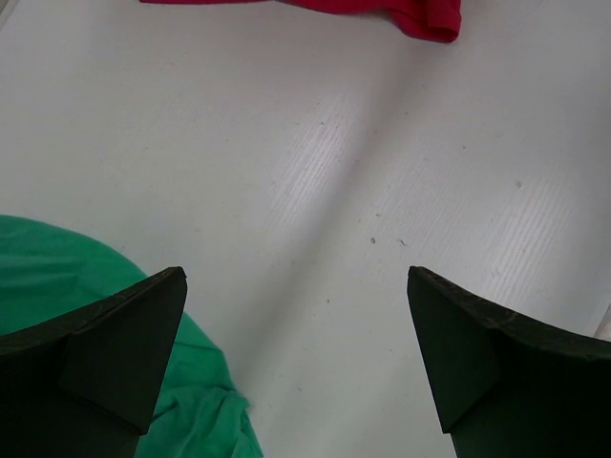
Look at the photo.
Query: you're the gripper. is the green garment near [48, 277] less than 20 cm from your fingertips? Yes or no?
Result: no
